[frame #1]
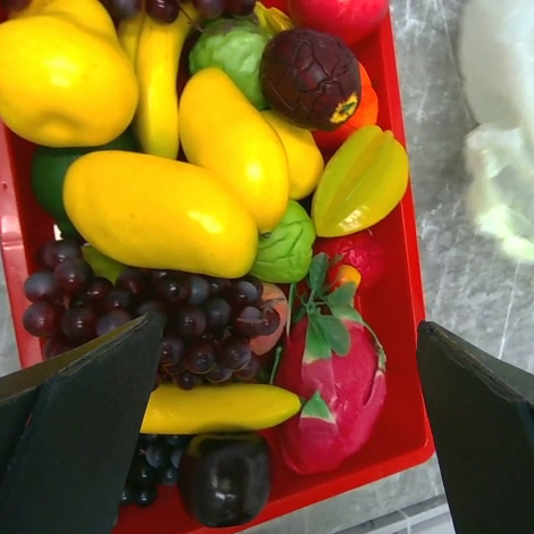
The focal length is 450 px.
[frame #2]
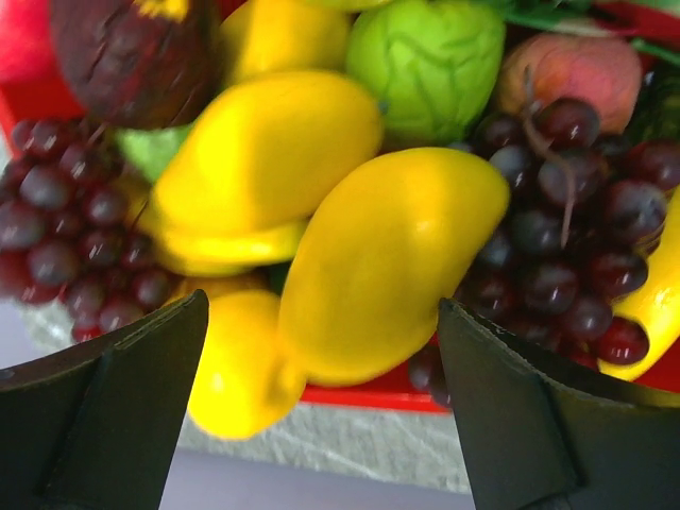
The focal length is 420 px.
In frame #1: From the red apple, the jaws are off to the left as seen in the photo.
